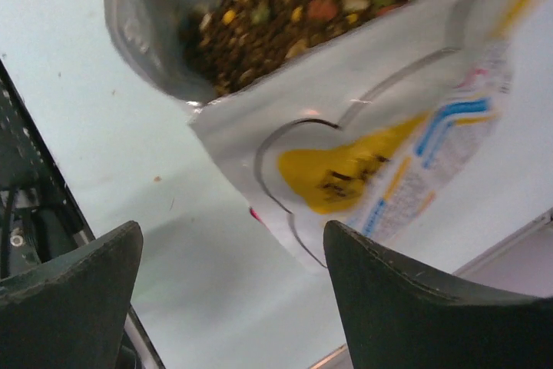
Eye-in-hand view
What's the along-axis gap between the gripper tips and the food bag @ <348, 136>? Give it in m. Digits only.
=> 0.02
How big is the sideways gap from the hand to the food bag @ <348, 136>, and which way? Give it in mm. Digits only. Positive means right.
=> 48
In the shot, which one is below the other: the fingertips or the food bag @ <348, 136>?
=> the fingertips
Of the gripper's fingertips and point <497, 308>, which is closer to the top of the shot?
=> the gripper's fingertips
